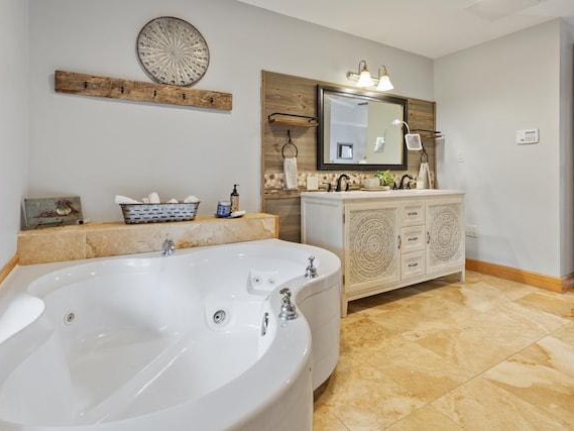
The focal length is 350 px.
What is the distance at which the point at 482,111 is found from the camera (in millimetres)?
3378

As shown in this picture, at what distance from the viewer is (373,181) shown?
123 inches

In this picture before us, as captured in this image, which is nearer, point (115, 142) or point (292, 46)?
point (115, 142)

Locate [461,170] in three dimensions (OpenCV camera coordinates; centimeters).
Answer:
(184, -48, 361)

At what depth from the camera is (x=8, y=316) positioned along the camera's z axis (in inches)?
44.5

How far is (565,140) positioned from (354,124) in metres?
1.76

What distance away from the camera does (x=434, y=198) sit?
9.51 ft

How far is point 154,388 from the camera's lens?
1508mm

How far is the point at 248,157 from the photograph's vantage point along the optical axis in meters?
2.69

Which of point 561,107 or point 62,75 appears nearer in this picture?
point 62,75

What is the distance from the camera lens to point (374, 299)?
2.83m

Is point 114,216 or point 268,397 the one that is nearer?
point 268,397

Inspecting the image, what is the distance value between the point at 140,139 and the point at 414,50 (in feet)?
9.46

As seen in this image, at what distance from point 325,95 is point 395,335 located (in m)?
2.02

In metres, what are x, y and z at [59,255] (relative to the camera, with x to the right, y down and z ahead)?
(-1.19, 0.21, 1.85)

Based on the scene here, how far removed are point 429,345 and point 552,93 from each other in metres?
2.41

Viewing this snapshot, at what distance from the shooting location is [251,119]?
8.83 ft

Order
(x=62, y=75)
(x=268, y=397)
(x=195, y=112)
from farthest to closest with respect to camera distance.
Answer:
(x=195, y=112) → (x=62, y=75) → (x=268, y=397)

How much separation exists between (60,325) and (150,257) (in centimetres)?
55

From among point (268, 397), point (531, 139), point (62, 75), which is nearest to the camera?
point (268, 397)

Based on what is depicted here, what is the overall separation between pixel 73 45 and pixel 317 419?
7.88 feet

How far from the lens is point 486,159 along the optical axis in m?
3.36

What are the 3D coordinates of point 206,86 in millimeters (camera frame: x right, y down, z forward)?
(-577, -926, 2507)
